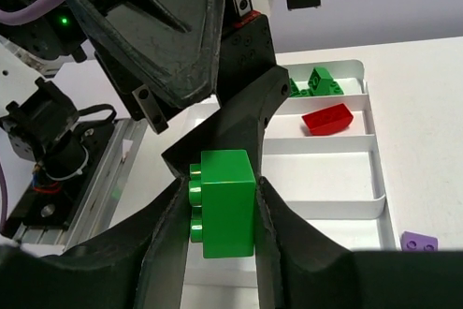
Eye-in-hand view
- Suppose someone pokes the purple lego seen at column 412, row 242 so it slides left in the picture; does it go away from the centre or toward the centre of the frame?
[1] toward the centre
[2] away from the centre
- 1
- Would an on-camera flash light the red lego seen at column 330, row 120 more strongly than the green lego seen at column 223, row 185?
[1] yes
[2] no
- 2
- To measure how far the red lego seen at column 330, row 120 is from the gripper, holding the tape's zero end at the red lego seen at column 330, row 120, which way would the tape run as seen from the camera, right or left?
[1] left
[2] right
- 1
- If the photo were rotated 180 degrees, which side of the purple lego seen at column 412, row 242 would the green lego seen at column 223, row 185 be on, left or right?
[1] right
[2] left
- 1
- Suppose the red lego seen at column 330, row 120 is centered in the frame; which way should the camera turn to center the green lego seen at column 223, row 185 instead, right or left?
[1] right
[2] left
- 2
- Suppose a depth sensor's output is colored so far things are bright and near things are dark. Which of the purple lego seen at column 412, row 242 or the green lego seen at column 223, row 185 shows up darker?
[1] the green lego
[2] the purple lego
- 1
